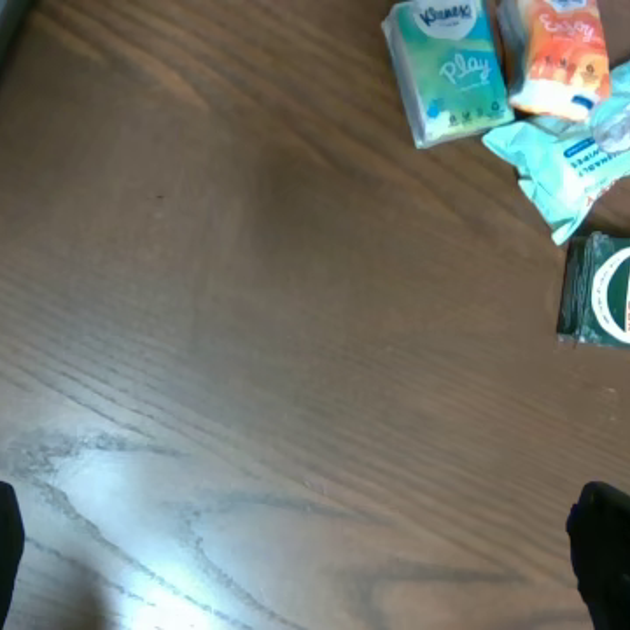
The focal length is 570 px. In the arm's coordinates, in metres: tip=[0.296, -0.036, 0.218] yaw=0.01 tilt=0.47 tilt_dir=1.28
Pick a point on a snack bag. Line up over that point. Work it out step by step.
Snack bag: pixel (553, 34)
Going straight down, the gripper lands at: (230, 371)
Offset right in the image ≈ 0.162 m
Offset up in the image ≈ 0.176 m
Image right, in the arm's axes = (cos(yaw), sin(yaw)) = (cos(0.01), sin(0.01)) = (1.000, 0.010)
Image up, in the arm's axes = (-sin(yaw), cos(yaw)) = (-0.010, 1.000)
Move = offset right × image right + offset up × image up = 0.162 × (1.000, 0.010) + 0.176 × (-0.010, 1.000) = (0.160, 0.178) m
Target = tip + move = (0.296, -0.036) + (0.160, 0.178) = (0.456, 0.142) m
Length of the move = √(0.160² + 0.178²) = 0.239 m
Lined up already (within 0.02 m)? 0.239 ≥ 0.02, so no
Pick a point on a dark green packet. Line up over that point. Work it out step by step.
Dark green packet: pixel (627, 272)
Going straight down, the gripper lands at: (230, 371)
Offset right in the image ≈ 0.224 m
Offset up in the image ≈ 0.057 m
Image right, in the arm's axes = (cos(yaw), sin(yaw)) = (cos(0.01), sin(0.01)) = (1.000, 0.010)
Image up, in the arm's axes = (-sin(yaw), cos(yaw)) = (-0.010, 1.000)
Move = offset right × image right + offset up × image up = 0.224 × (1.000, 0.010) + 0.057 × (-0.010, 1.000) = (0.223, 0.059) m
Target = tip + move = (0.296, -0.036) + (0.223, 0.059) = (0.519, 0.023) m
Length of the move = √(0.223² + 0.059²) = 0.231 m
Lined up already (within 0.02 m)? 0.231 ≥ 0.02, so no
